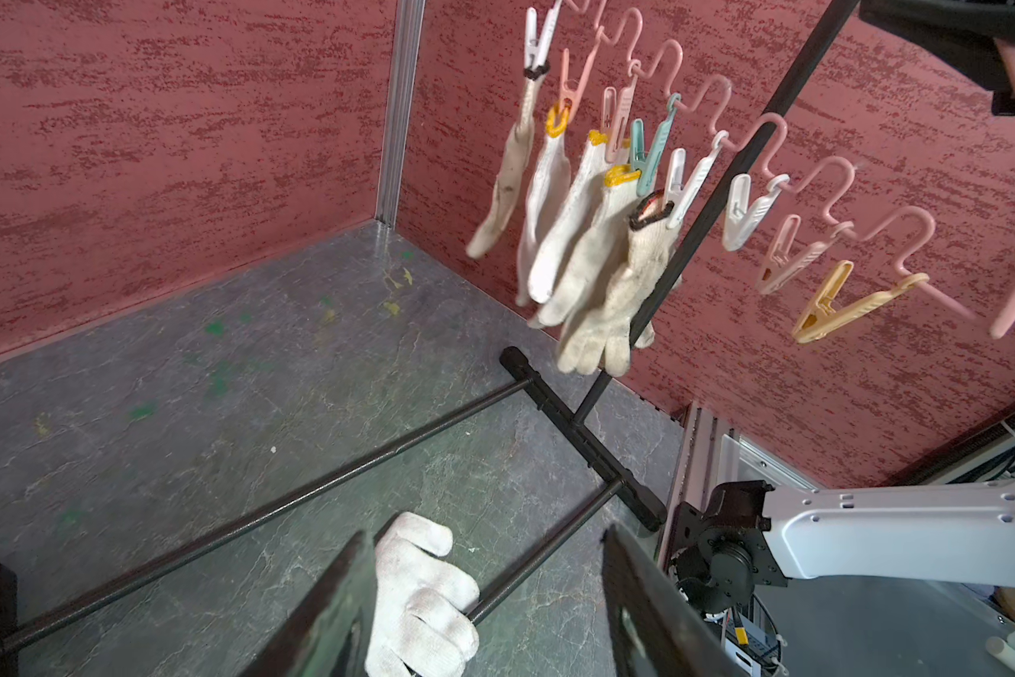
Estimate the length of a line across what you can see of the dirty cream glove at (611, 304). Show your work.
True span ~ 17.7 cm
Opposite edges: (587, 373), (653, 192)
Span in pixels = sqrt((653 - 587)**2 + (373 - 192)**2) = 193 px
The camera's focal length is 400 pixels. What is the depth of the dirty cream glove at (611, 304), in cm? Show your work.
Depth = focal length * true span / span in pixels = 400 * 17.7 / 193 = 36.7 cm
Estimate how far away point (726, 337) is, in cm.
64.8
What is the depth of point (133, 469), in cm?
40.0
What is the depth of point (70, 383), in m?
0.440
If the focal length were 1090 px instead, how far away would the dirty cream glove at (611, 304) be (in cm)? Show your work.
Depth = focal length * true span / span in pixels = 1090 * 17.7 / 193 = 100.0 cm
